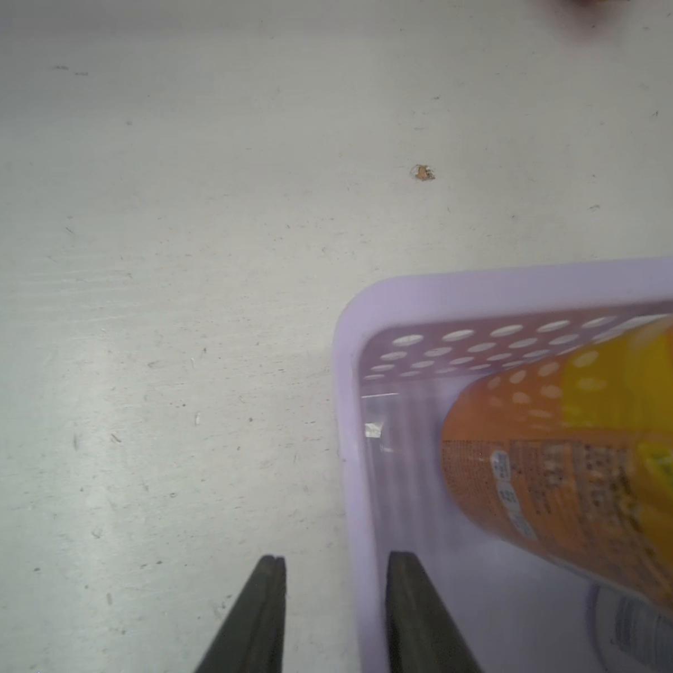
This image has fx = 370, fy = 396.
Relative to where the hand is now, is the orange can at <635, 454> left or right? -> right
